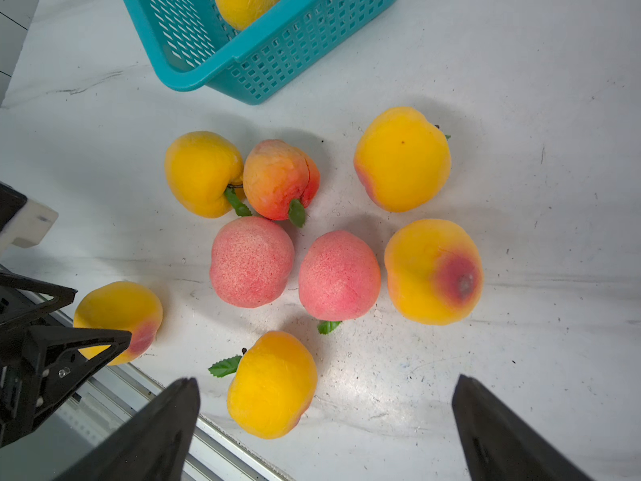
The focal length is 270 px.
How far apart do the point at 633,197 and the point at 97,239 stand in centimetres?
57.2

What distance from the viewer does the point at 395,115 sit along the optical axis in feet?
0.677

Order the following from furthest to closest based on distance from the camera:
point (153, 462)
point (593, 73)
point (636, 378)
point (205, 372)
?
point (205, 372), point (593, 73), point (636, 378), point (153, 462)

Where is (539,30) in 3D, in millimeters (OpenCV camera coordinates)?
(201, -179, 243)

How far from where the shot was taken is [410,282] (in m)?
0.195

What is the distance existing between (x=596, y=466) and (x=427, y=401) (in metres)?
0.131

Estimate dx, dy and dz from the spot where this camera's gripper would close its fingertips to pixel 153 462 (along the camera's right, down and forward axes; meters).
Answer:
(-0.049, 0.007, -0.019)

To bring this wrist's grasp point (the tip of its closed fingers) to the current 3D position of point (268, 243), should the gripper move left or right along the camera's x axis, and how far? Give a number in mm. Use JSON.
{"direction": "left", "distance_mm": 46}

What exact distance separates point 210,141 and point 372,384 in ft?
0.858

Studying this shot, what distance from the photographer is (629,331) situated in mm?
212

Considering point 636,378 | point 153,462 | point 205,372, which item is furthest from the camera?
point 205,372

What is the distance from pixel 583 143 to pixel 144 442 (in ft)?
1.117

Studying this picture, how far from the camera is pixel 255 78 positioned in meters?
0.260

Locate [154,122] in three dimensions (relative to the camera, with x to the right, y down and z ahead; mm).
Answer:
(-212, -142, 349)

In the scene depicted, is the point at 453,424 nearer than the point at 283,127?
Yes

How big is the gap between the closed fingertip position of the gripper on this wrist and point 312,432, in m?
0.219

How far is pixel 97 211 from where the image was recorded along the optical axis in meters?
0.364

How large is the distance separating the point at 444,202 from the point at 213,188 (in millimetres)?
216

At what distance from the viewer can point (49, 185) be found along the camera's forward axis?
391 mm

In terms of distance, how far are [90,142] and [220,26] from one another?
0.760 feet

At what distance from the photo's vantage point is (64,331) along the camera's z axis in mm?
201

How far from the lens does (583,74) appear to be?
9.12 inches

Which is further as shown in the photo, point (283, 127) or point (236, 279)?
point (283, 127)

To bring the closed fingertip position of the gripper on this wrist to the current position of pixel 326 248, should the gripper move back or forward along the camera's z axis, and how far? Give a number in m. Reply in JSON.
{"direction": "forward", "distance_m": 0.125}

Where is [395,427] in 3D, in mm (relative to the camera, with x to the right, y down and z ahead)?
(71, 164, 252)

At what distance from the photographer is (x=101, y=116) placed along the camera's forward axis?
37.3 cm

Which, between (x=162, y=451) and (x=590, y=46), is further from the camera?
(x=590, y=46)
